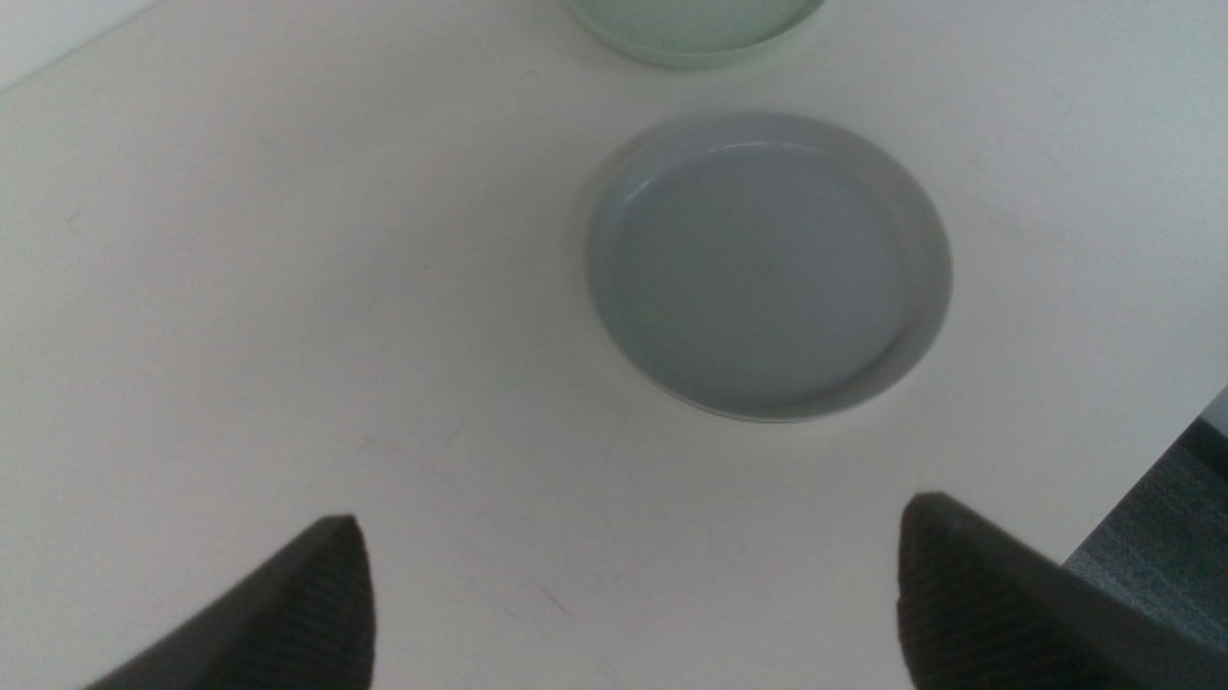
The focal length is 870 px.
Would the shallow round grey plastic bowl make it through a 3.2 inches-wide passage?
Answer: nope
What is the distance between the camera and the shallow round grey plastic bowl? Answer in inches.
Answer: 17.8 inches
